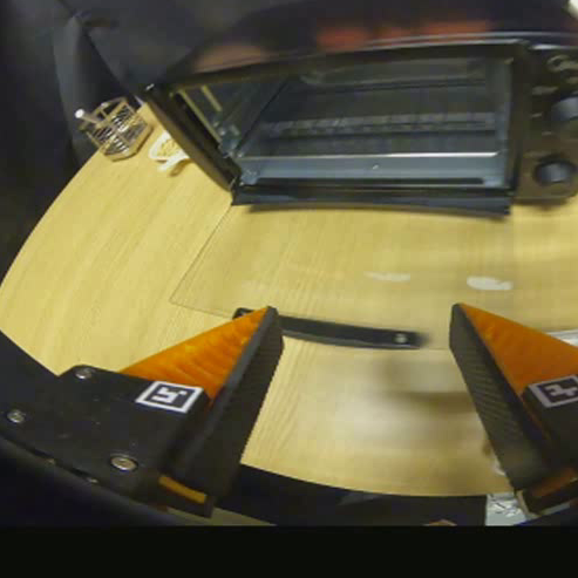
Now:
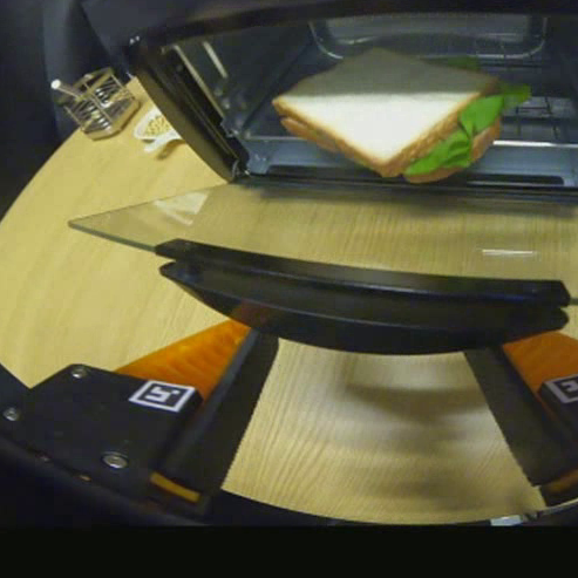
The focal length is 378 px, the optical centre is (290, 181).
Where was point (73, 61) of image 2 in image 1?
[86, 87]
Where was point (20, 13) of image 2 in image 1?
[33, 45]
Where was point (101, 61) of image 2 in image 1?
[113, 89]
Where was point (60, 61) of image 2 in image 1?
[74, 88]
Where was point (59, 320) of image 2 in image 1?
[87, 312]
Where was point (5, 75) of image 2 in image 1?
[22, 102]
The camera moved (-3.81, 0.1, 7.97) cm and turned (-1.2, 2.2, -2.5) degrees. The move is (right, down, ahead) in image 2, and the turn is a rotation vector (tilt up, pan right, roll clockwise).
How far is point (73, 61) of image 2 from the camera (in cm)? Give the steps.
In image 1: (86, 87)
Lens distortion: too large to triangulate
Estimated depth ≈ 78.5 cm
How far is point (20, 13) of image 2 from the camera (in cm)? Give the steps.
In image 1: (33, 45)
Lens distortion: too large to triangulate
Estimated depth ≈ 60.9 cm
